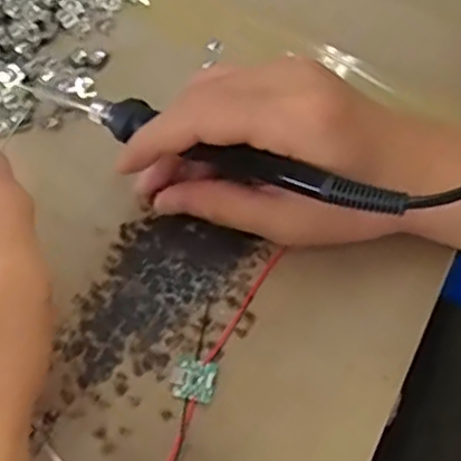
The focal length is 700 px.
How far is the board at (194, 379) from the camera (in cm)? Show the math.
Edge pixels: (170, 381), (216, 381)
Real size ≈ 2.1 cm
Size in the image = 216 - 170 = 46 px
Distance from the camera = focal length · real size / size in the image = 700 · 2.1 / 46 = 32.0 cm
